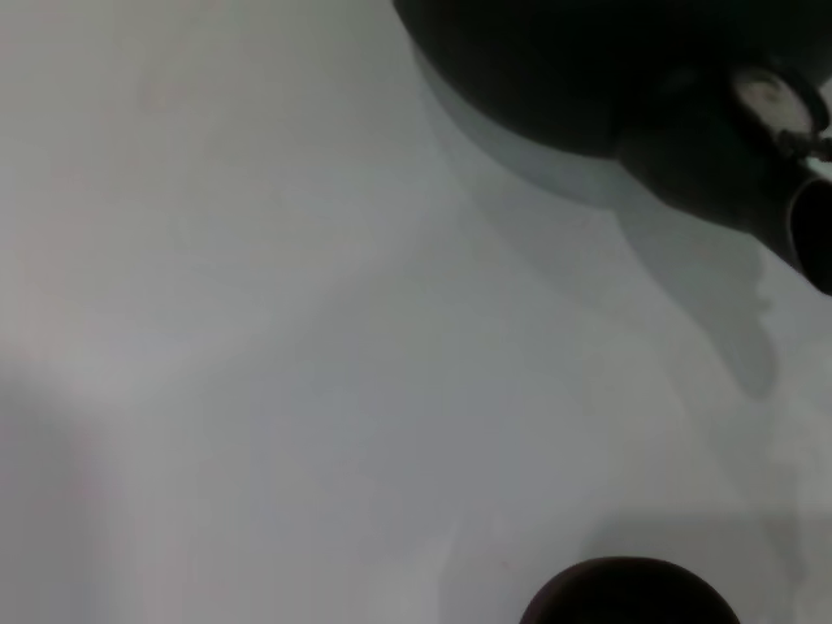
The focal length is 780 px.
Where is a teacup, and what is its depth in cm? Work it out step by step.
Position in the image: (629, 594)
Edge pixels: (540, 590), (715, 590)
Size in pixels = 715 - 540 = 175 px
Actual size ≈ 4.4 cm
Depth = focal length × actual size / size in pixels = 780 × 4.4 / 175 = 19.6 cm
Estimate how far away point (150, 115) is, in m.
0.21
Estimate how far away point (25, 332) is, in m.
0.19
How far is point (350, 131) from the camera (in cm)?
21.4
